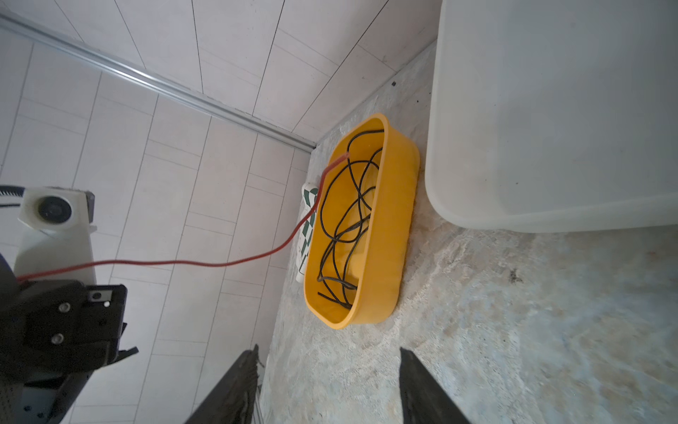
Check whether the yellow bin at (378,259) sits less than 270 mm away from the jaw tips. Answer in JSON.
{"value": true}
